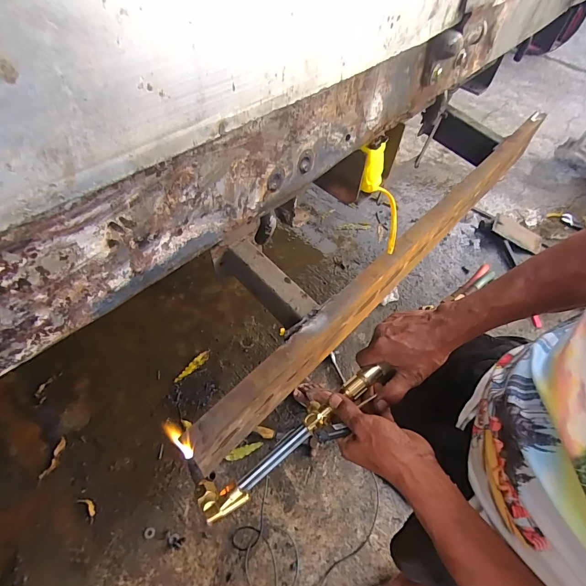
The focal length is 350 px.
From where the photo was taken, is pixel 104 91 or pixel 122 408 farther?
pixel 122 408

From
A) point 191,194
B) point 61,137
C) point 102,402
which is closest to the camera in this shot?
point 61,137

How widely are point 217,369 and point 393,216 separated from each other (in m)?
0.987

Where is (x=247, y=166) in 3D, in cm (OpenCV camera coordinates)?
(-3.3, -9.0, 24.9)

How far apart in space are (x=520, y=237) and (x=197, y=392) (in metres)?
1.663

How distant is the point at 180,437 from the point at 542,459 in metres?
0.432

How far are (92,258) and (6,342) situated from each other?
61mm

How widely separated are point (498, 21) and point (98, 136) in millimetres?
534

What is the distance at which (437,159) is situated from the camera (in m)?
2.133

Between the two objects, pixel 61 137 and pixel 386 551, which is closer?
pixel 61 137

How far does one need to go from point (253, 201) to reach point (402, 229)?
5.548 ft

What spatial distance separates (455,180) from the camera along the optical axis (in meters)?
2.047

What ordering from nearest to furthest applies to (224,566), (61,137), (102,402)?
(61,137)
(224,566)
(102,402)

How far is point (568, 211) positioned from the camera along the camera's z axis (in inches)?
73.32

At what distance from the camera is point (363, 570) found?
3.334 feet

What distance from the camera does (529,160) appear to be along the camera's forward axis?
6.873 ft

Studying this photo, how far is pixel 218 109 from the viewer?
0.597ft

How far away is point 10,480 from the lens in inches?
39.68

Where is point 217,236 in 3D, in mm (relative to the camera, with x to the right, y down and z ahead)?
(-57, -42, 262)

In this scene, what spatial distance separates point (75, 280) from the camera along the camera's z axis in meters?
0.197

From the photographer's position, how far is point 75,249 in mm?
186

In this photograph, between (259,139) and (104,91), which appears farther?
(259,139)

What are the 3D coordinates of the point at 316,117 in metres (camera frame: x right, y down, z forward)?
(0.018, -0.139, 0.277)
